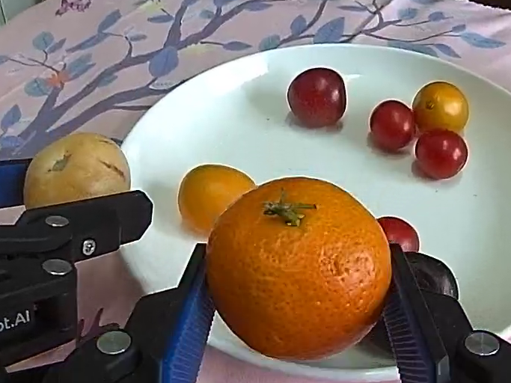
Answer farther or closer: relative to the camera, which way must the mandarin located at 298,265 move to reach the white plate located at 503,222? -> farther
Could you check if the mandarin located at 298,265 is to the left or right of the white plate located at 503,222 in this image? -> left
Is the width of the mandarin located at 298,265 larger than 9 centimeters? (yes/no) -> no
